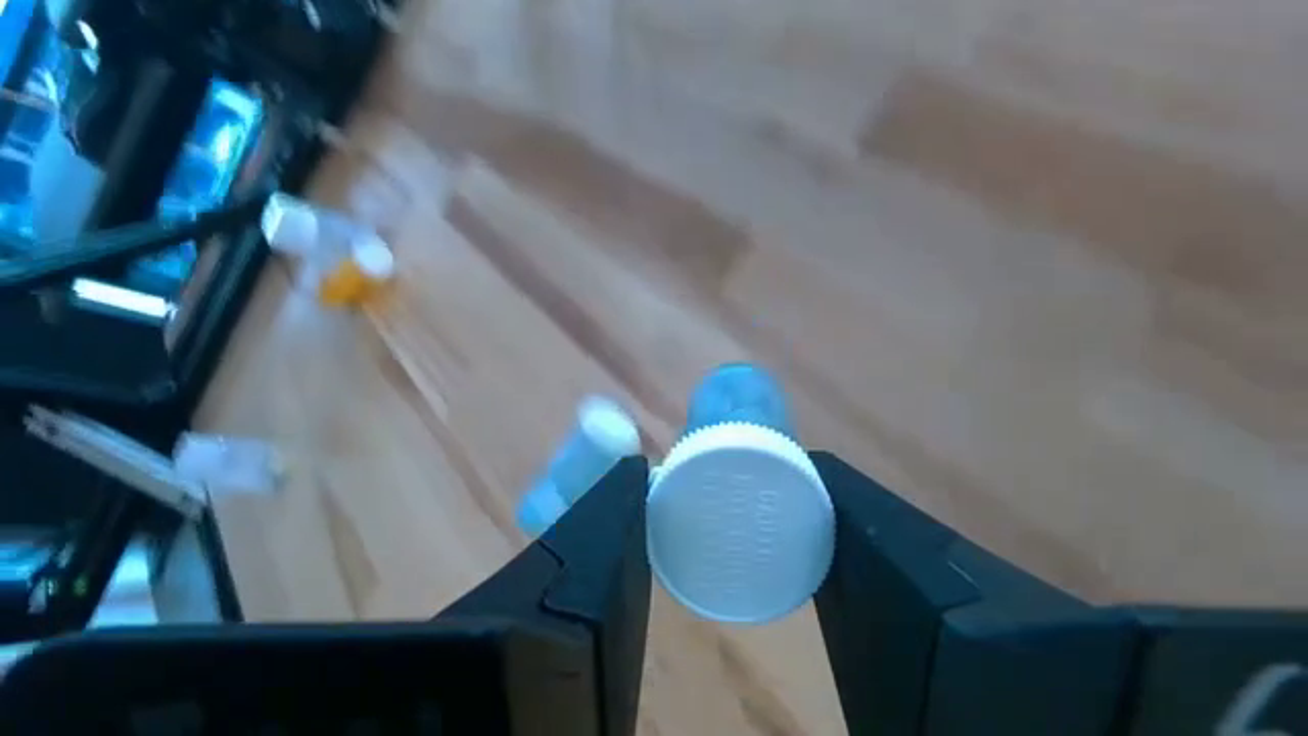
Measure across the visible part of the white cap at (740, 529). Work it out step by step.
True size ≈ 2.6 cm
Edges: (740, 424), (740, 622)
Size in the image = 622 - 424 = 198 px
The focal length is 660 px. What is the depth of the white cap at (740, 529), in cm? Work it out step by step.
Distance = focal length * true size / size in the image = 660 * 2.6 / 198 = 8.7 cm
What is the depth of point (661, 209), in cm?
30.8
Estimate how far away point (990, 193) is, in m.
0.22
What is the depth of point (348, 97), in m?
0.55
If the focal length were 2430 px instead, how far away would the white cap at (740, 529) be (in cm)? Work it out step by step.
Distance = focal length * true size / size in the image = 2430 * 2.6 / 198 = 31.9 cm
